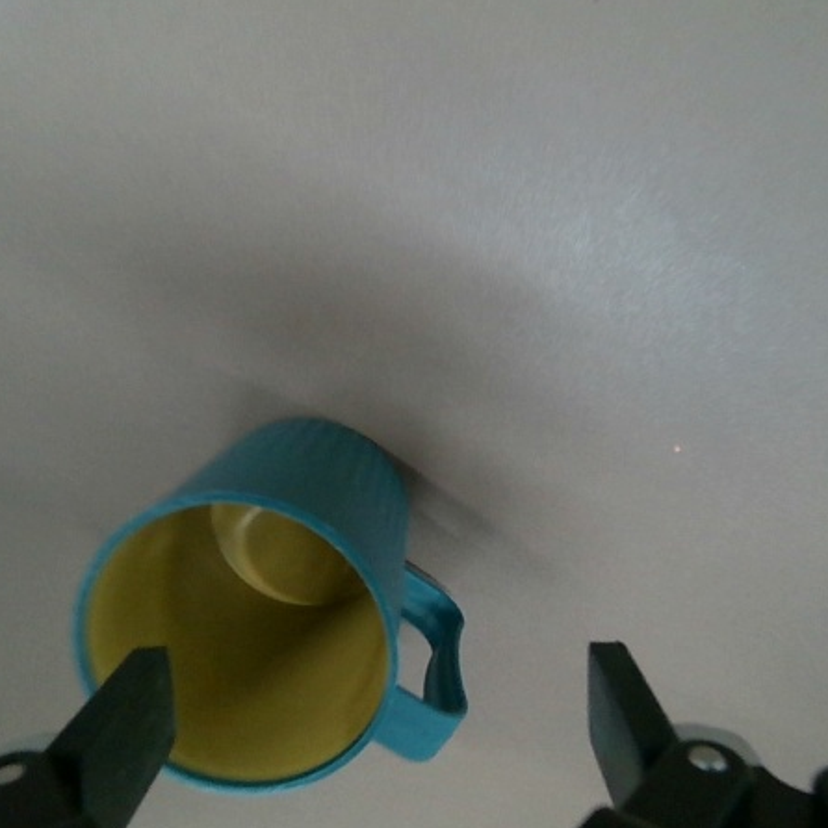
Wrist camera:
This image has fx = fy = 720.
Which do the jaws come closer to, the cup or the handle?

handle

